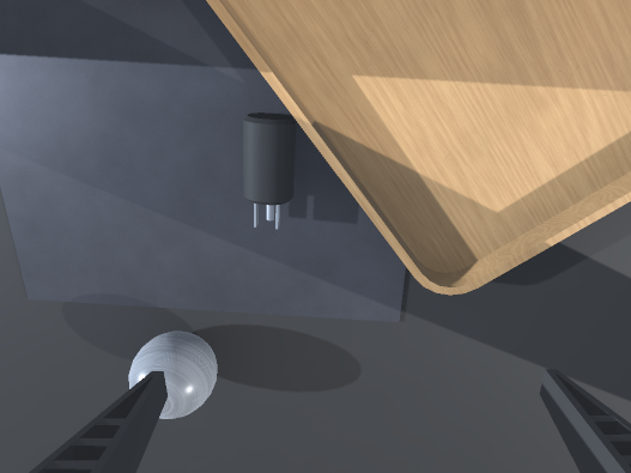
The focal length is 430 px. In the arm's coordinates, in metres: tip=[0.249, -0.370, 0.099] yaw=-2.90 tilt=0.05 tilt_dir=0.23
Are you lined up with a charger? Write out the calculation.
Charger: at (268, 162)
Going straight down, the gripper lands at: (356, 198)
Gap right in the picture ~ -0.047 m
Gap up in the picture ~ 0.029 m
Picture right, in the arm's axes = (cos(yaw), sin(yaw)) = (cos(-2.90), sin(-2.90)) = (-0.971, -0.239)
Picture up, in the arm's axes = (-sin(yaw), cos(yaw)) = (0.239, -0.971)
Move = gap right * picture right + gap up * picture up = -0.047 * (-0.971, -0.239) + 0.029 * (0.239, -0.971) = (0.053, -0.017) m
New position = tip + move = (0.249, -0.370) + (0.053, -0.017) = (0.302, -0.387) m
Length of the move = sqrt(0.053**2 + (-0.017)**2) = 0.056 m
Lined up (within 0.02 m)? 0.056 >= 0.02, so no
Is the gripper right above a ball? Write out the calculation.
Ball: at (181, 370)
Going straight down, the gripper lands at: (356, 198)
Gap right in the picture ~ -0.107 m
Gap up in the picture ~ -0.099 m
Picture right, in the arm's axes = (cos(yaw), sin(yaw)) = (cos(-2.90), sin(-2.90)) = (-0.971, -0.239)
Picture up, in the arm's axes = (-sin(yaw), cos(yaw)) = (0.239, -0.971)
Move = gap right * picture right + gap up * picture up = -0.107 * (-0.971, -0.239) + (-0.099) * (0.239, -0.971) = (0.080, 0.122) m
New position = tip + move = (0.249, -0.370) + (0.080, 0.122) = (0.329, -0.248) m
Length of the move = sqrt(0.080**2 + 0.122**2) = 0.146 m
Lined up (within 0.02 m)? 0.146 >= 0.02, so no
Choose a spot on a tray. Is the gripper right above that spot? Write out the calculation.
Tray: at (480, 73)
Going straight down, the gripper lands at: (356, 198)
Gap right in the picture ~ 0.067 m
Gap up in the picture ~ 0.074 m
Picture right, in the arm's axes = (cos(yaw), sin(yaw)) = (cos(-2.90), sin(-2.90)) = (-0.971, -0.239)
Picture up, in the arm's axes = (-sin(yaw), cos(yaw)) = (0.239, -0.971)
Move = gap right * picture right + gap up * picture up = 0.067 * (-0.971, -0.239) + 0.074 * (0.239, -0.971) = (-0.047, -0.088) m
New position = tip + move = (0.249, -0.370) + (-0.047, -0.088) = (0.202, -0.458) m
Length of the move = sqrt((-0.047)**2 + (-0.088)**2) = 0.100 m
Lined up (within 0.02 m)? 0.100 >= 0.02, so no
